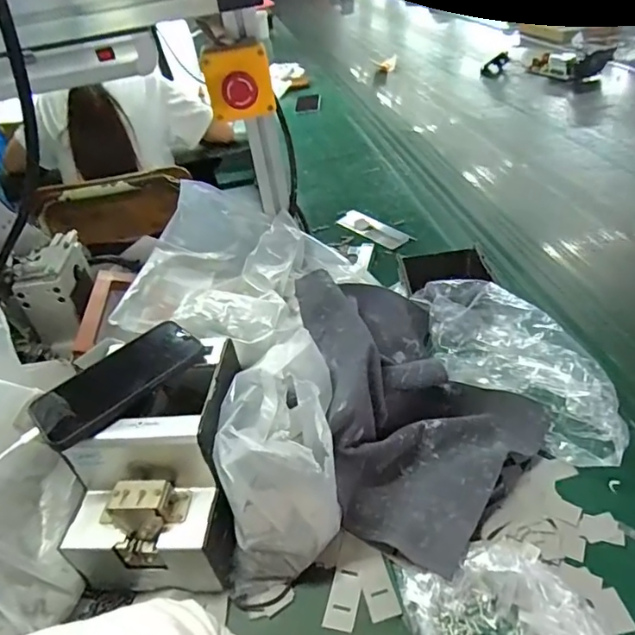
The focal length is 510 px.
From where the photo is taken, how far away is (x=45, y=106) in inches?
46.79

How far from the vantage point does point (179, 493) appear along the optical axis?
0.436m

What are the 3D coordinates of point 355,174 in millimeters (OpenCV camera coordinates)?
(86, -329, 1177)

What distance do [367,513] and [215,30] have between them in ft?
1.754

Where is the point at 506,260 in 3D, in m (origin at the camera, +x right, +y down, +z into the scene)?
(0.308, -0.092, 0.836)

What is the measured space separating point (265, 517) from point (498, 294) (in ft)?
1.223

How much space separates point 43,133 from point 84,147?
89mm

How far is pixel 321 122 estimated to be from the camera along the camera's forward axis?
151.2cm

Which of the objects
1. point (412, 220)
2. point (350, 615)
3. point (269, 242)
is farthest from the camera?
point (412, 220)

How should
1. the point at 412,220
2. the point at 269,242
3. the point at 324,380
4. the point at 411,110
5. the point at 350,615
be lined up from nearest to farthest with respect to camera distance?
the point at 350,615
the point at 324,380
the point at 269,242
the point at 412,220
the point at 411,110

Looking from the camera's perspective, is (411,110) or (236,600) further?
(411,110)

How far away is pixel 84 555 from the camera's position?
1.443ft

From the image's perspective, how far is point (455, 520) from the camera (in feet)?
1.461

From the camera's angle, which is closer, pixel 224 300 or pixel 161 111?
pixel 224 300

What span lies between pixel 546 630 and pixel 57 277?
0.564 m

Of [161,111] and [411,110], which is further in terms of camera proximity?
[411,110]

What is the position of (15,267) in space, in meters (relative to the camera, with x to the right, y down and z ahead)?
(-0.333, -0.055, 0.562)

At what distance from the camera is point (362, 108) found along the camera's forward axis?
5.263 feet

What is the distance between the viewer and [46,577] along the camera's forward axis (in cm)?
44.0

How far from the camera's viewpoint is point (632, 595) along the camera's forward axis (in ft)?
1.348

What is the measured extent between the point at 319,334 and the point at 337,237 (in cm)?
43.9

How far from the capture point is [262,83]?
0.563 metres

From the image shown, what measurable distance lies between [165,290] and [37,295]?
13.9 cm
